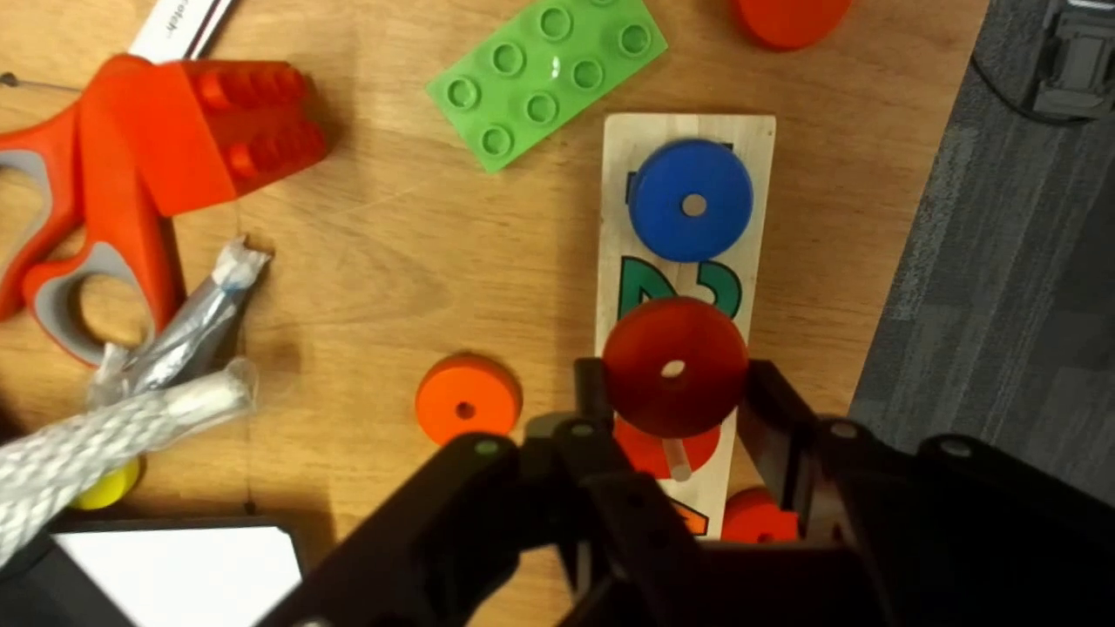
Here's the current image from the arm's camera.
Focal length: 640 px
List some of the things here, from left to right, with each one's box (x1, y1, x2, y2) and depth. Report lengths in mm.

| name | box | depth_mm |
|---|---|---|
| white braided rope | [0, 360, 254, 567] | 195 |
| orange scissors | [0, 0, 233, 364] | 198 |
| yellow disc | [71, 458, 141, 510] | 239 |
| red toy brick | [106, 61, 327, 217] | 145 |
| orange wooden disc | [416, 354, 522, 445] | 234 |
| green toy brick | [427, 0, 667, 172] | 181 |
| wooden peg board | [596, 113, 775, 539] | 220 |
| blue wooden disc | [629, 139, 753, 263] | 196 |

